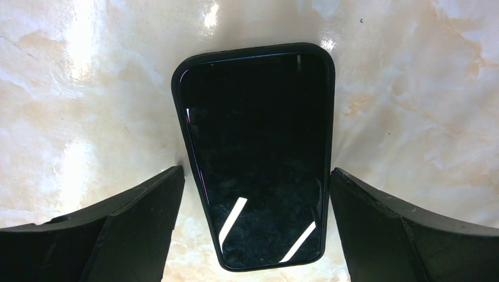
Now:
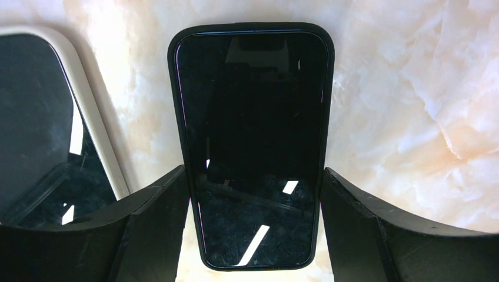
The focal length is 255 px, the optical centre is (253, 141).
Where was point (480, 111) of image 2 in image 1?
out of view
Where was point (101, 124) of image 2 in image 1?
out of view
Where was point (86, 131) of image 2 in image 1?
out of view
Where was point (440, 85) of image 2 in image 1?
out of view
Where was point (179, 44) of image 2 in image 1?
moved
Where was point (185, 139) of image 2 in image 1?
moved
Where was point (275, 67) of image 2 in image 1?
moved
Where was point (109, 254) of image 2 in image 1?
on the gripper
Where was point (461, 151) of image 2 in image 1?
out of view
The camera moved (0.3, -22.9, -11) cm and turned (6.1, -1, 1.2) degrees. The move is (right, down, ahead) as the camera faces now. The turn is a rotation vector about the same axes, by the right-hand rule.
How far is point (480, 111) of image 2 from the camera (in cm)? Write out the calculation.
Same point in image 1: out of view, so can't triangulate
Depth by eye ≈ 14.5 cm
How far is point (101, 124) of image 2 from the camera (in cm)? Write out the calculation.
Same point in image 1: out of view, so can't triangulate
Depth by eye ≈ 13.8 cm
